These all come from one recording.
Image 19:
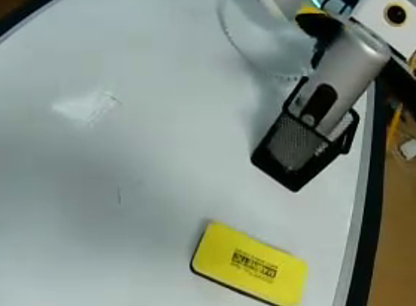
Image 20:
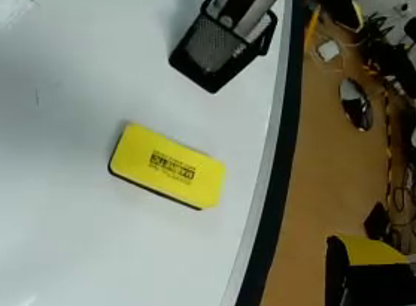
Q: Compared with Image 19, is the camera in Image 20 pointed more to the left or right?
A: right
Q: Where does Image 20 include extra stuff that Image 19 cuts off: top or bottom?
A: bottom
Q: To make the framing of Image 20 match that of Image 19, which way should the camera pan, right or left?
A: left
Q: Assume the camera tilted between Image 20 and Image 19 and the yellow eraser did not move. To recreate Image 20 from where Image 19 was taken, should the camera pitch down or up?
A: down
